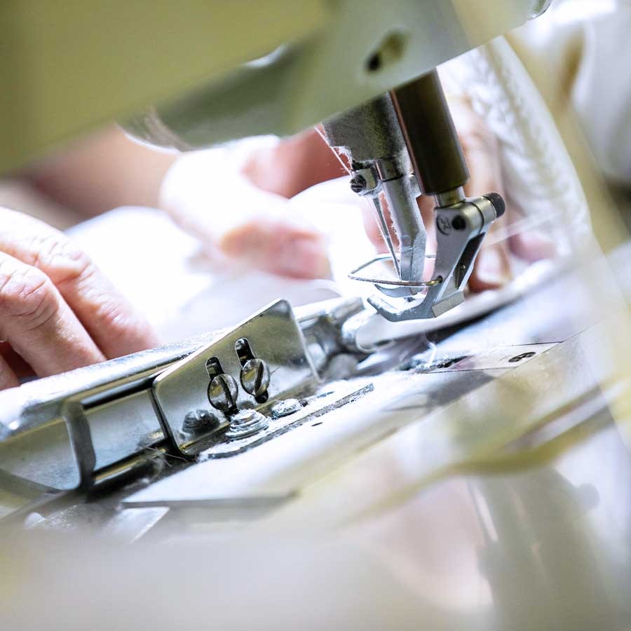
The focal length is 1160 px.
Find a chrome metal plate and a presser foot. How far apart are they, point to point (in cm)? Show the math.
Chrome metal plate: pixel (224, 353), depth ≈ 26.1 cm
Presser foot: pixel (446, 261), depth ≈ 24.7 cm
Offset across the image ≈ 5.2 cm
Depth offset = 26.1 - 24.7 = 1.4 cm
Total distance = √(offset across the image² + depth offset²) = √(5.2² + 1.4²) = 5.4 cm
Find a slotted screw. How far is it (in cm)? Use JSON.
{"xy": [255, 377], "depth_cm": 26.7}
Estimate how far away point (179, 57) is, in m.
0.188
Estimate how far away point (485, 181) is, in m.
0.394
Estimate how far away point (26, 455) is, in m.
0.238
